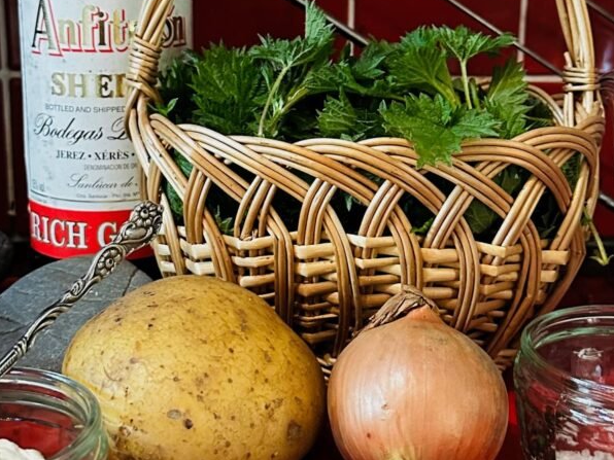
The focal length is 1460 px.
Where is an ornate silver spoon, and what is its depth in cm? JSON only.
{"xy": [54, 312], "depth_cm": 51.9}
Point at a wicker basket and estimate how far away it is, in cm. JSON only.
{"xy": [375, 170], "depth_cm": 53.2}
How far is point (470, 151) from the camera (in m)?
0.538
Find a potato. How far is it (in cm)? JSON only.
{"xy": [199, 388], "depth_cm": 49.3}
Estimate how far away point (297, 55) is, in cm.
58.1
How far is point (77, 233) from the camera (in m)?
0.646
